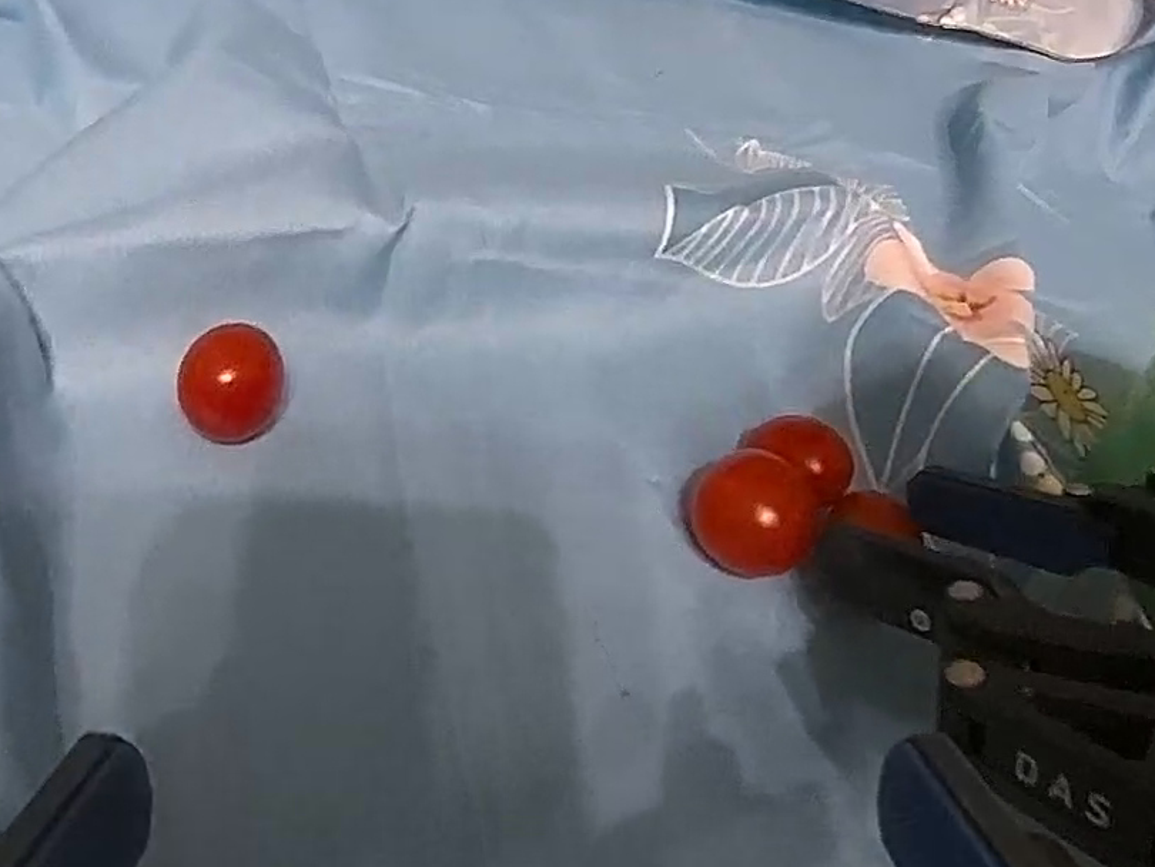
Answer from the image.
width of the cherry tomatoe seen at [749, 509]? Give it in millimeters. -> 33mm
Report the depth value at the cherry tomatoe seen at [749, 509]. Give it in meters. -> 0.21m
